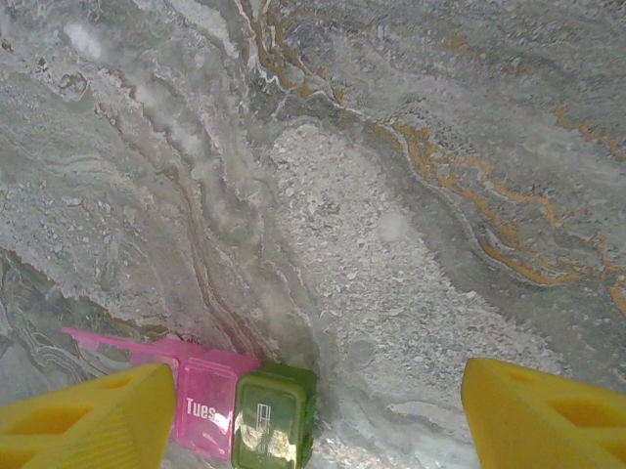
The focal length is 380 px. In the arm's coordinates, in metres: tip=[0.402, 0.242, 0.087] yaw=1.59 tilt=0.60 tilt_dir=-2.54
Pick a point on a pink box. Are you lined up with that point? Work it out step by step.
Pink box: pixel (207, 373)
Spot straight below the gripper: (376, 327)
Gap right in the picture ≈ -0.067 m
Gap up in the picture ≈ -0.019 m
Picture right, in the arm's axes = (cos(yaw), sin(yaw)) = (cos(1.59), sin(1.59)) = (-0.019, 1.000)
Picture up, in the arm's axes = (-sin(yaw), cos(yaw)) = (-1.000, -0.019)
Move = gap right × picture right + gap up × picture up = -0.067 × (-0.019, 1.000) + (-0.019) × (-1.000, -0.019) = (0.020, -0.067) m
Goal = tip + move = (0.402, 0.242) + (0.020, -0.067) = (0.422, 0.175) m
Distance to move = √(0.020² + (-0.067)²) = 0.070 m
Lined up (within 0.02 m)? 0.070 ≥ 0.02, so no
